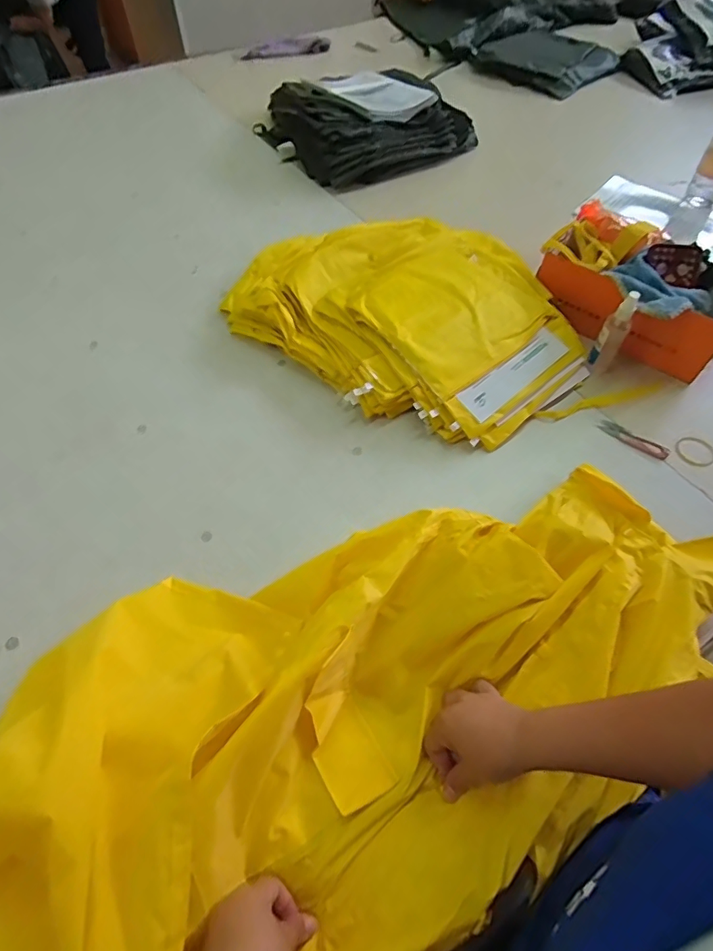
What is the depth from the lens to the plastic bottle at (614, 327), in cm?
76.9
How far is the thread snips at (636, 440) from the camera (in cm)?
73.9
